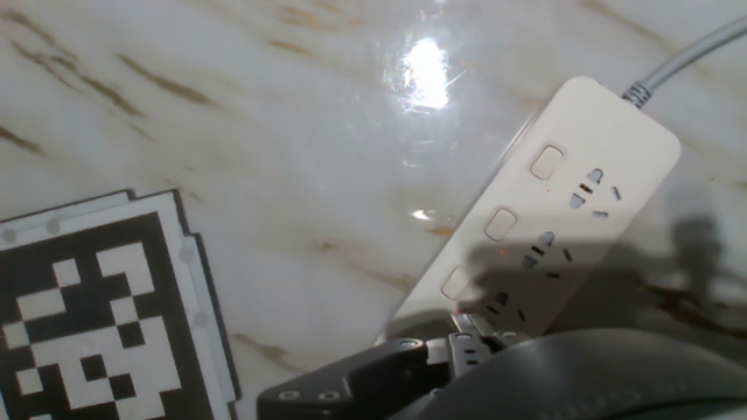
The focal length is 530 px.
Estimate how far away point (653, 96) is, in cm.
30.7
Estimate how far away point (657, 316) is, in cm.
32.0
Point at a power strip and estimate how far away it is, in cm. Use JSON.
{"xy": [592, 156], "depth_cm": 28.8}
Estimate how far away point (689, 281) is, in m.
0.32
